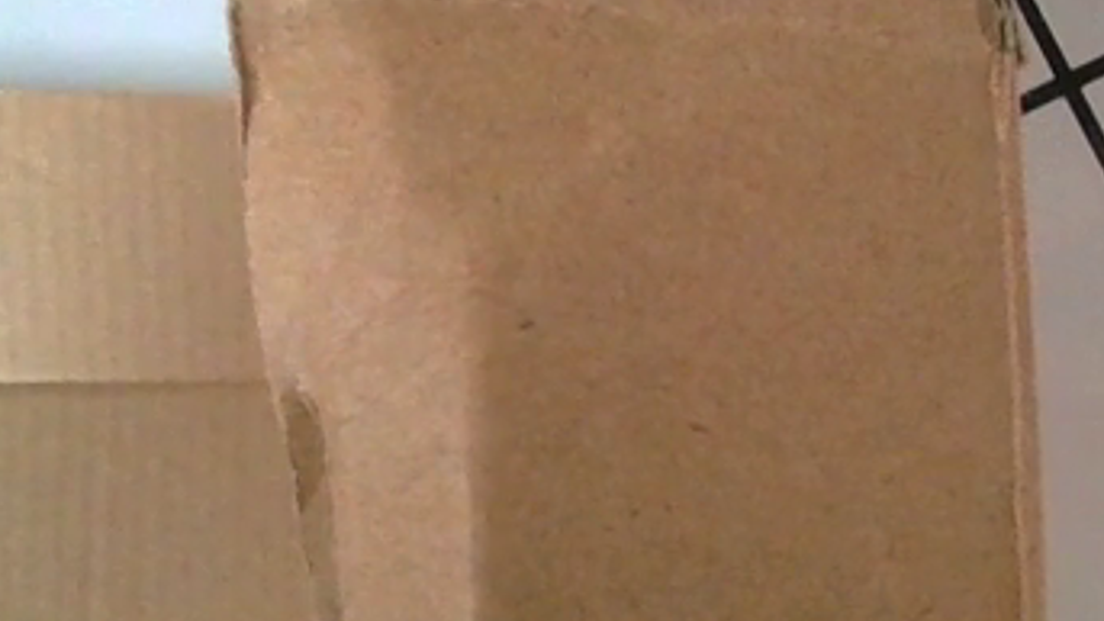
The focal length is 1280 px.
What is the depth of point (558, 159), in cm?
6.4
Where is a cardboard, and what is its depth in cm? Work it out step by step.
Pixel: (629, 72)
Opposite edges: (270, 341), (1022, 299)
Apparent size = √((1022 - 270)² + (341 - 299)²) = 753 px
True size ≈ 4.1 cm
Distance = focal length · true size / apparent size = 1280 · 4.1 / 753 = 7.0 cm
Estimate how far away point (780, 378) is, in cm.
6.6
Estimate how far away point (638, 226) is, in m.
0.07
